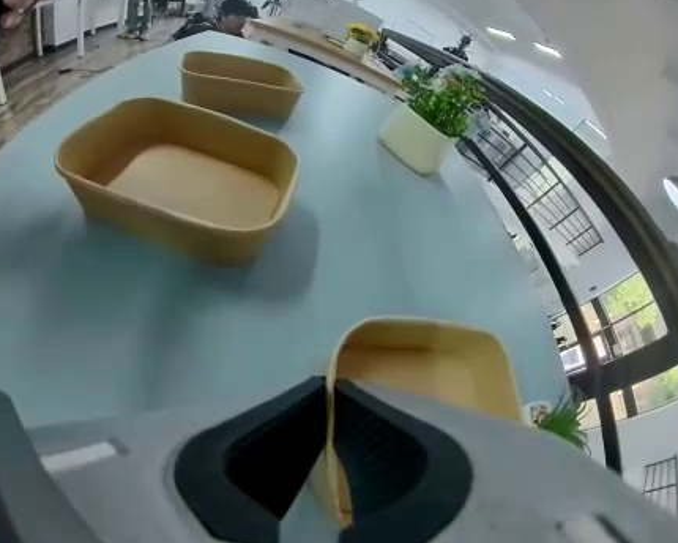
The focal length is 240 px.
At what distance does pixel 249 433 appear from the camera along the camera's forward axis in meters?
0.065

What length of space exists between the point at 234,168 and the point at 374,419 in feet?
0.749

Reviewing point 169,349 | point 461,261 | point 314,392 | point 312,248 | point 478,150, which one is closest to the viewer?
point 314,392

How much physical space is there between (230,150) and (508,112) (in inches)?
33.19

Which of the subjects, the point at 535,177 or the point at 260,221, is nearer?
the point at 260,221

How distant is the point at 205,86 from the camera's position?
21.4 centimetres

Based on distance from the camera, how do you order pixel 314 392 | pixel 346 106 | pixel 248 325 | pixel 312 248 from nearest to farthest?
pixel 314 392 < pixel 248 325 < pixel 312 248 < pixel 346 106

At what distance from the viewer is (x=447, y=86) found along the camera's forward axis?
1.012ft

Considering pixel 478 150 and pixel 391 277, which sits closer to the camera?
pixel 391 277

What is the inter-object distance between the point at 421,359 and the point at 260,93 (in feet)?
1.130

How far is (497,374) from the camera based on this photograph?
16.0 centimetres

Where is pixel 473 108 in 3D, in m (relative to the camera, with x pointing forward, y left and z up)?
(0.309, -0.223, 0.263)

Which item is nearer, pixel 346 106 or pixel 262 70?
pixel 262 70

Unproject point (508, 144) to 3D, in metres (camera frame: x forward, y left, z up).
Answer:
(3.110, -2.789, 2.036)

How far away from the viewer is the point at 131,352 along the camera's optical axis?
0.117m

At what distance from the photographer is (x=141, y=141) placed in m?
0.168

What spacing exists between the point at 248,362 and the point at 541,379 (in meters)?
0.406

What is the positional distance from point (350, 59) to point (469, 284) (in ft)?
3.936

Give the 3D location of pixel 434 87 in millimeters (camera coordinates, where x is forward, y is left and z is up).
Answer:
(317, -161, 303)

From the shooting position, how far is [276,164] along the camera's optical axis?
0.207m

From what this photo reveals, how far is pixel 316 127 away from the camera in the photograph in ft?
1.156

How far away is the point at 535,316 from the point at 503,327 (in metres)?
0.145

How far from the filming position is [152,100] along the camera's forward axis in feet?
0.484
